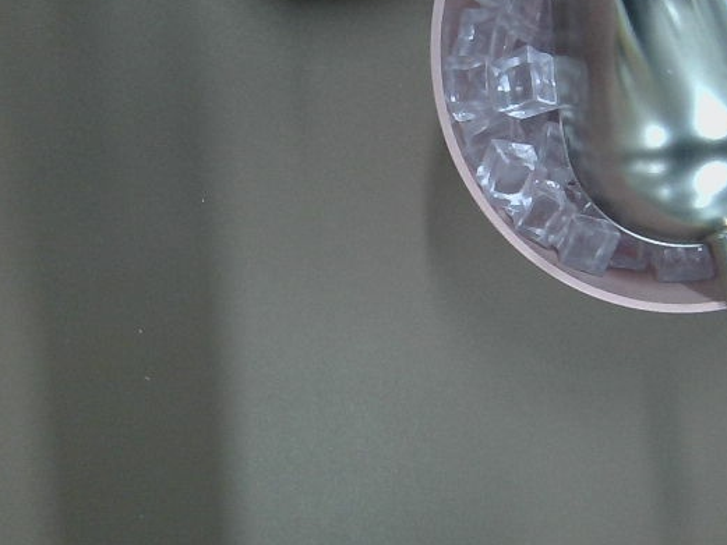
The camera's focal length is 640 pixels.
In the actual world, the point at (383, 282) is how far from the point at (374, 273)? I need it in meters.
My estimate is 0.006 meters.
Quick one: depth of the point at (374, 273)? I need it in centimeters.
34.0 centimeters or so.
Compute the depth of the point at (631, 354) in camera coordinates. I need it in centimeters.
The point at (631, 354) sits about 34.7 centimeters away.
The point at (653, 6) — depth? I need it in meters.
Around 0.248 meters.
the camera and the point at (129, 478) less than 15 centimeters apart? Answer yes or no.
No
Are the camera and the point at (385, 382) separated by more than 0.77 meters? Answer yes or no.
No
